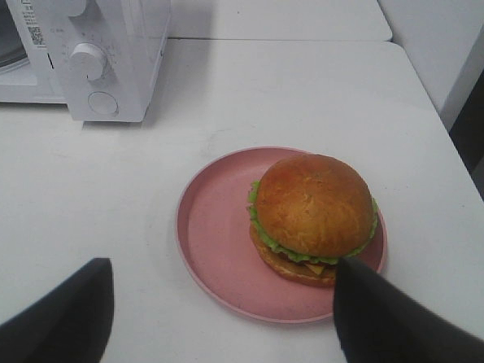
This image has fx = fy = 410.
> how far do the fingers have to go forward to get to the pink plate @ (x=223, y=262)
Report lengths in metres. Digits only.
0.244
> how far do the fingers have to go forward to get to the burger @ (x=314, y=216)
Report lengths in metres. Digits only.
0.192
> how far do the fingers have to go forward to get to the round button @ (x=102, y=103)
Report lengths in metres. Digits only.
0.409
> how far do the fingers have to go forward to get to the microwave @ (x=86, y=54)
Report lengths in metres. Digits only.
0.360
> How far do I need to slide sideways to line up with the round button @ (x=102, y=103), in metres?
left by 0.143
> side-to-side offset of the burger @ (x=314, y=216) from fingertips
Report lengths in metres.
right by 0.076
